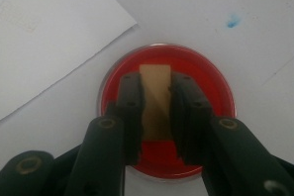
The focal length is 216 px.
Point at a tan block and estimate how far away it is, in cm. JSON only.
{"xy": [156, 101], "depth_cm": 9.6}
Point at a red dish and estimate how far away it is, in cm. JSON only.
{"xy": [215, 88], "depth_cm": 12.5}
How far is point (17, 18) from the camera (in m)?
0.15
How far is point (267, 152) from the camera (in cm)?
5.8
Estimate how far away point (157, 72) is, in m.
0.10
